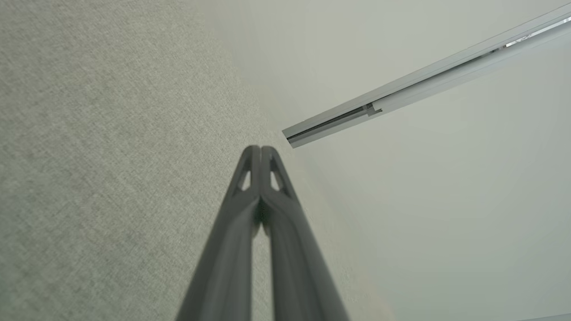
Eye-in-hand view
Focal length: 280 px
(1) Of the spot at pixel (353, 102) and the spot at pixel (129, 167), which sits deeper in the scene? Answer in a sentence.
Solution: The spot at pixel (353, 102) is further away.
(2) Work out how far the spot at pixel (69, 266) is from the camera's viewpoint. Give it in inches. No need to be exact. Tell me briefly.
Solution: 5 in from the camera.
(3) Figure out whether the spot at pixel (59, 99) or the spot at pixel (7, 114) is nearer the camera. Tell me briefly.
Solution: The spot at pixel (7, 114), I think.
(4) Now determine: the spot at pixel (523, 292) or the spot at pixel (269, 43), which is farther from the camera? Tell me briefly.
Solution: Probably the spot at pixel (523, 292).
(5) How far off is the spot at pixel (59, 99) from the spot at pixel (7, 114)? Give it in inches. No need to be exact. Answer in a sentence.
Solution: My estimate is 1 in.
